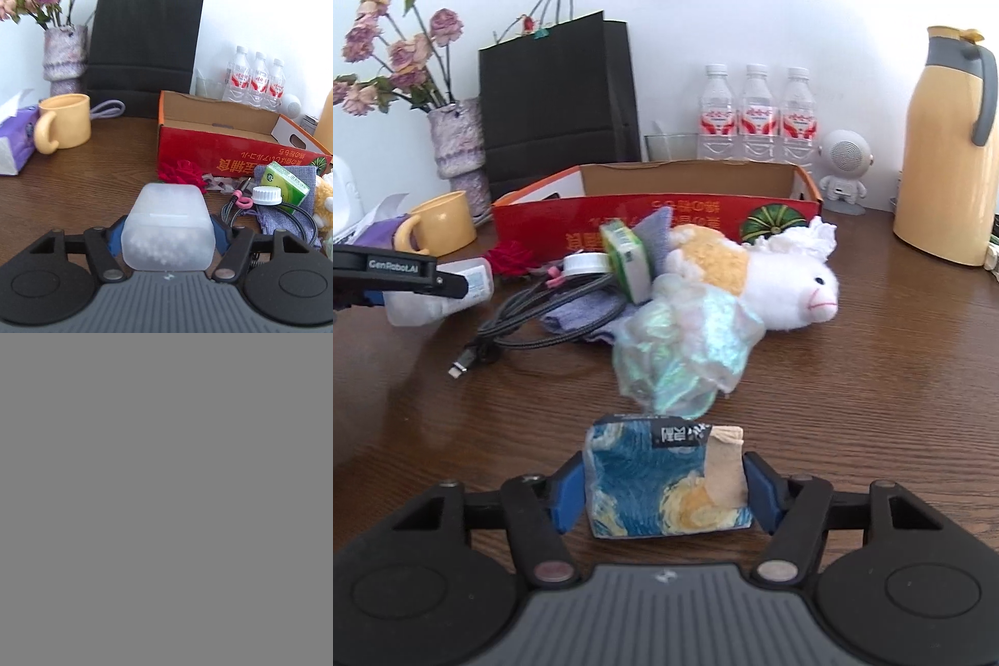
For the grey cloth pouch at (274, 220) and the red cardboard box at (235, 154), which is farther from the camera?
I think the red cardboard box.
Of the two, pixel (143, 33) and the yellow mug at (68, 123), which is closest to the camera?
I'd say the yellow mug at (68, 123).
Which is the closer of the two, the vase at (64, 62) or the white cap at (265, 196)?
Pretty sure it's the white cap.
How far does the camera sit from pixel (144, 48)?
Approximately 38 centimeters.
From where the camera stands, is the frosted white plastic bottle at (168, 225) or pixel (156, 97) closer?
It's the frosted white plastic bottle at (168, 225).
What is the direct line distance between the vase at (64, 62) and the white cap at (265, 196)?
Estimated: 51 centimeters.
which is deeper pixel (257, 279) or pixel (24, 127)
It would be pixel (24, 127).
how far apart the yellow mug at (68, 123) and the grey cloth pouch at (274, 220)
Close to 34 centimeters.
